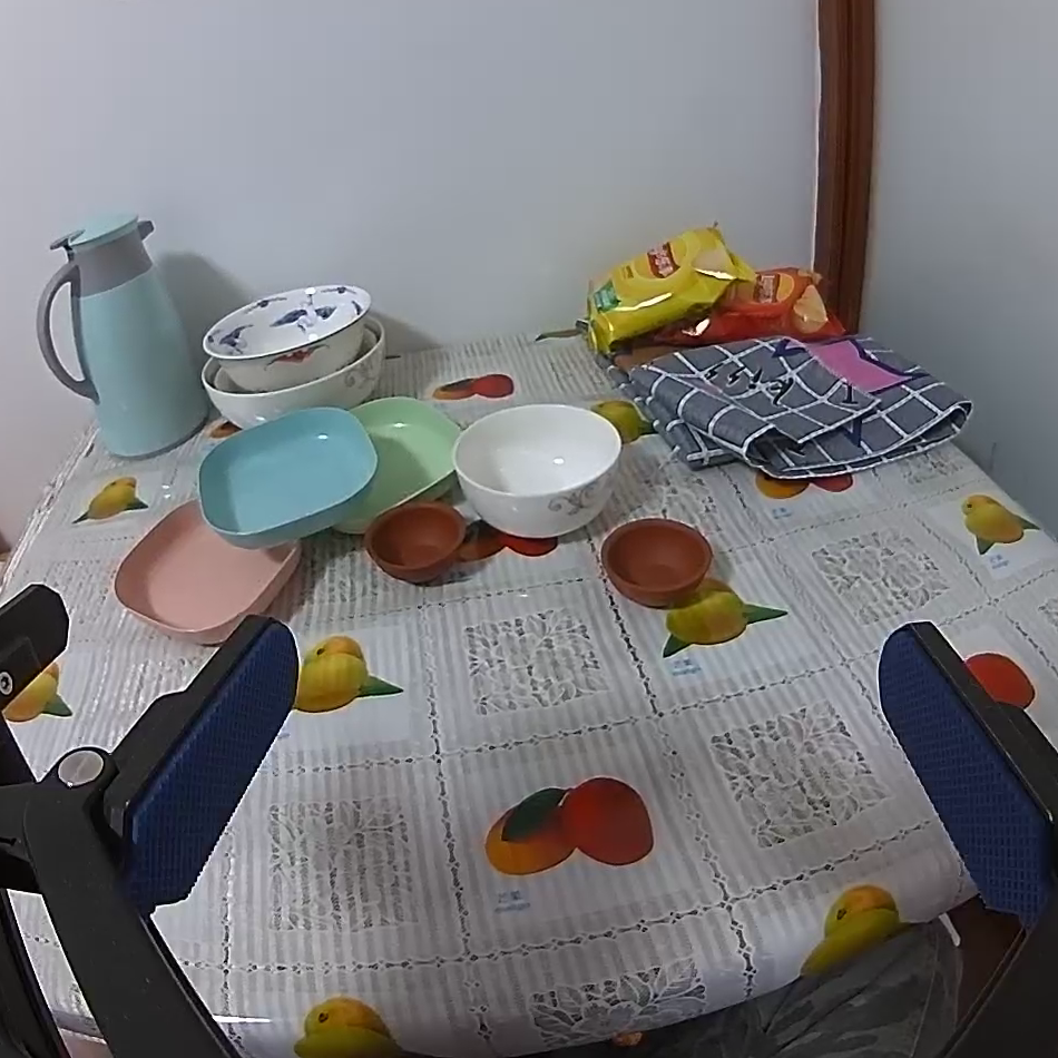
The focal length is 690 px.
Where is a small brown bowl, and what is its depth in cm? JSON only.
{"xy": [418, 540], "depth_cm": 47.6}
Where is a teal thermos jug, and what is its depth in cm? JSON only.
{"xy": [133, 349], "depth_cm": 56.1}
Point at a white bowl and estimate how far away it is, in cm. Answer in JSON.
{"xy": [535, 469], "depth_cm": 53.6}
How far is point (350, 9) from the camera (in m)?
0.58
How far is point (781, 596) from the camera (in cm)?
43.1
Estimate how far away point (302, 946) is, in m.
0.23
